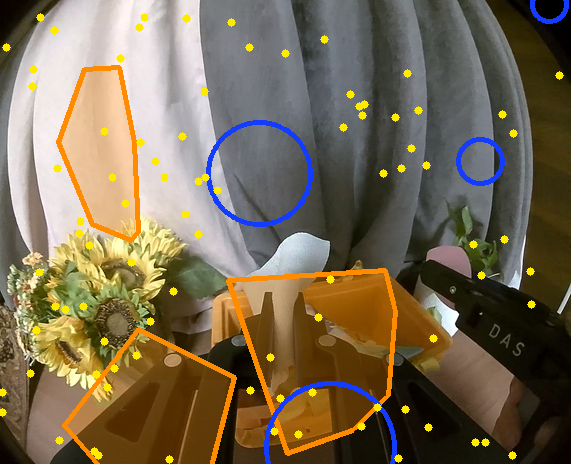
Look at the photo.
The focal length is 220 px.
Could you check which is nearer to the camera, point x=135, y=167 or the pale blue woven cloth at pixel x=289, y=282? The pale blue woven cloth at pixel x=289, y=282.
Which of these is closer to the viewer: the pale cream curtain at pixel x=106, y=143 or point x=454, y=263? Point x=454, y=263.
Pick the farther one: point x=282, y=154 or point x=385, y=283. Point x=385, y=283.
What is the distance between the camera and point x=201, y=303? ~39.0 cm.
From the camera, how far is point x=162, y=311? ~25.2 cm.
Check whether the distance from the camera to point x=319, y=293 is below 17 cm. No.
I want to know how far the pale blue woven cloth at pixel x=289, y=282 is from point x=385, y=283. ~28.5 cm.
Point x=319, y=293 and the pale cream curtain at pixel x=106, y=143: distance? ~40.6 cm.
